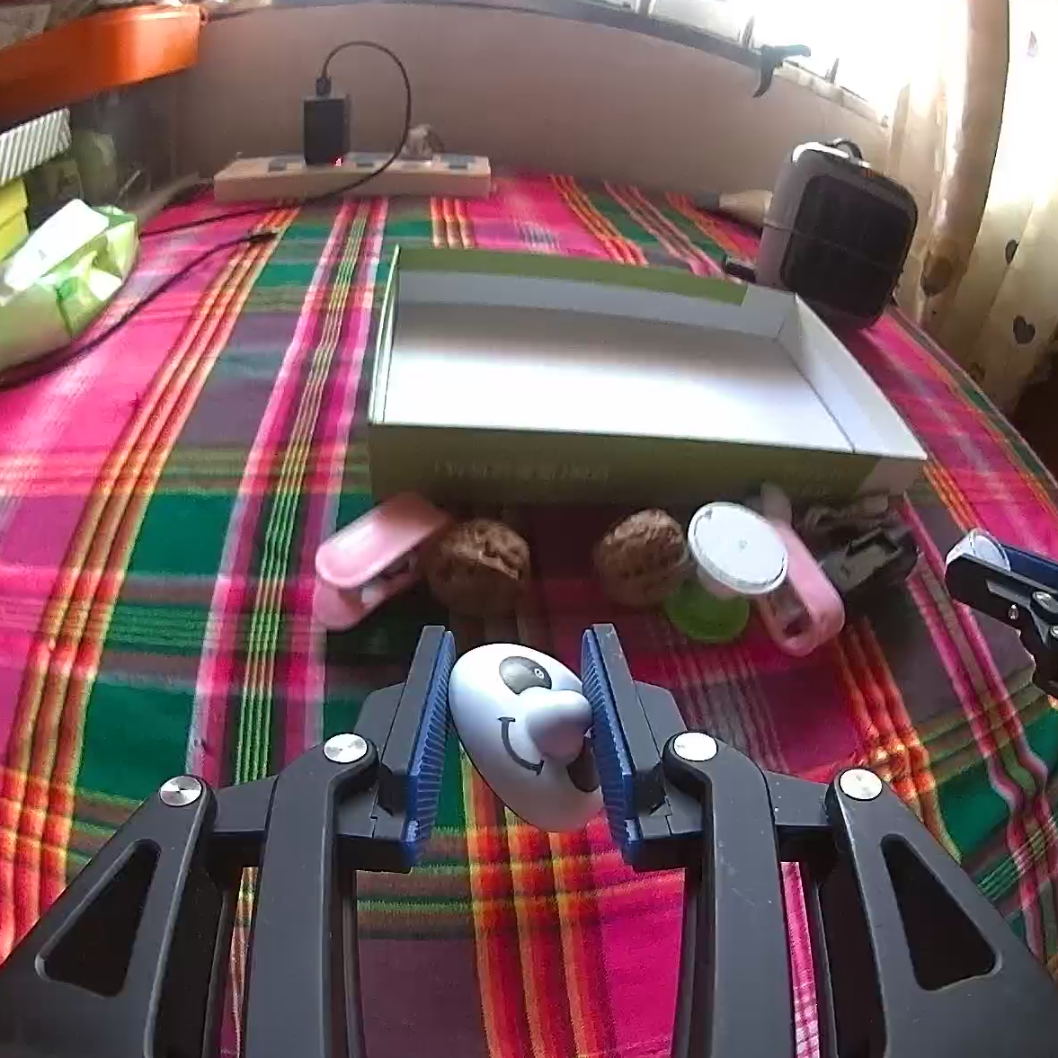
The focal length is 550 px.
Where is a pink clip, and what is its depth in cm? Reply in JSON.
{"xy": [368, 561], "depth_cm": 14.6}
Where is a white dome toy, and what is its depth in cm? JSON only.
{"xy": [518, 706], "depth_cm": 9.8}
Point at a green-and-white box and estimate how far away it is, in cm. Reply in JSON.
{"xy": [523, 377], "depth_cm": 25.0}
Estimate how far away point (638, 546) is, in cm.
16.0
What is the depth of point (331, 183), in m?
0.410
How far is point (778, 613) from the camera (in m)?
0.170
